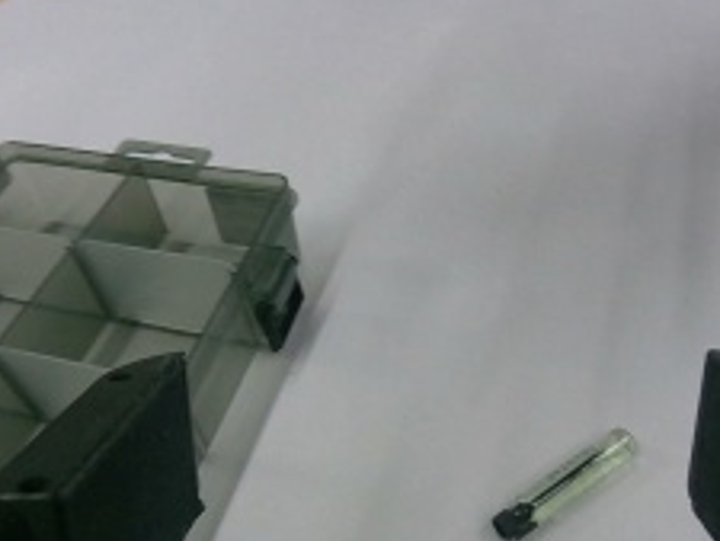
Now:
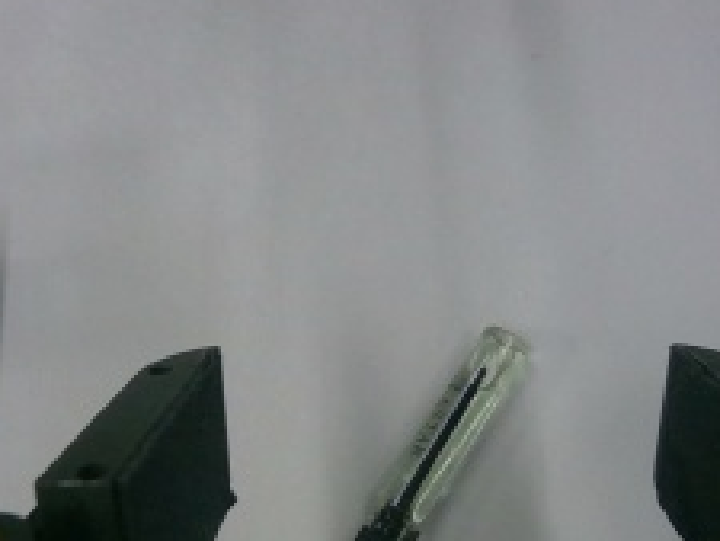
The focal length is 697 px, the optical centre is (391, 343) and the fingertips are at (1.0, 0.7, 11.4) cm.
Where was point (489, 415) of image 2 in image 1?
[601, 476]
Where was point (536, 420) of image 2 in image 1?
[630, 497]
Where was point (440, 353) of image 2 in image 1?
[578, 434]
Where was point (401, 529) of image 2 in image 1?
[529, 518]
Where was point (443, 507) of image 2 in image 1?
[552, 522]
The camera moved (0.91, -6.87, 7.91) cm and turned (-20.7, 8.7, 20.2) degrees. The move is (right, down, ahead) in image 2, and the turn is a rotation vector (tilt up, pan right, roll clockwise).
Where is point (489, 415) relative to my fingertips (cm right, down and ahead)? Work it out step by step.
In image 1: (601, 476)
Lens distortion: small
Corrected for the turn = (601, 476) rotated by (20.7, -8.7, -20.2) degrees = (481, 165)
Parallax in y = 165 − 415 = -250 px
Pixels from centre = 165 − 343 = -178 px
Depth = (focal length × move down − pixels from centre × move ahead) / parallax = (697 × (-6.87) − (-178) × 7.91) / (-250) = (-4788.39 − (-1407.98)) / (-250) = -3380.41 / (-250) = 13.5 cm
Right of the camera = (x − centre x) × depth / focal length = (489 − 391) × 13.5 / 697 = 1.9 cm
Down from the camera = (y − centre y) × depth / focal length = (415 − 343) × 13.5 / 697 = 1.4 cm
From the fingertips = (right, down, depth) − fingertips = (1.9, 1.4, 13.5) − (1.0, 0.7, 11.4) = (0.9, 0.7, 2.1) cm
Would closing now pinch that exact spot? no
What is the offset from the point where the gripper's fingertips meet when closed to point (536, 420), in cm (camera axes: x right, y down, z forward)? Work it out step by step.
In image 1: (630, 497)
Lens distortion: small
Corrected for the turn = (630, 497) rotated by (20.7, -8.7, -20.2) degrees = (512, 175)
Parallax in y = 175 − 420 = -245 px
Pixels from centre = 175 − 343 = -168 px
Depth = (focal length × move down − pixels from centre × move ahead) / parallax = (697 × (-6.87) − (-168) × 7.91) / (-245) = (-4788.39 − (-1328.88)) / (-245) = -3459.51 / (-245) = 14.1 cm
Right of the camera = (x − centre x) × depth / focal length = (536 − 391) × 14.1 / 697 = 2.9 cm
Down from the camera = (y − centre y) × depth / focal length = (420 − 343) × 14.1 / 697 = 1.6 cm
From the fingertips = (right, down, depth) − fingertips = (2.9, 1.6, 14.1) − (1.0, 0.7, 11.4) = (1.9, 0.9, 2.7) cm
Would closing now pinch that exact spot? no
